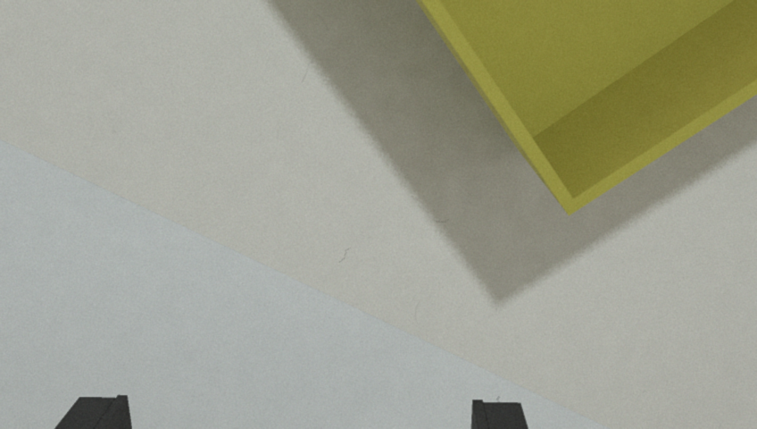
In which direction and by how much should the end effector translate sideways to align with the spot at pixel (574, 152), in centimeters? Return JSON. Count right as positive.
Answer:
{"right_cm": 5.9}
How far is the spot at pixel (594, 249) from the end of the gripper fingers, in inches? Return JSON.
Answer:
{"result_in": 3.7}
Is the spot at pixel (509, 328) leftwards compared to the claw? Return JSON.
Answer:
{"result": false}
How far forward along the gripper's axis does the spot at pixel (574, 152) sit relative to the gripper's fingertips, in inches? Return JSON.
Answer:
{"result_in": 0.8}
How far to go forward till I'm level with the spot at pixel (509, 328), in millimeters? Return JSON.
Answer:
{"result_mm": 51}
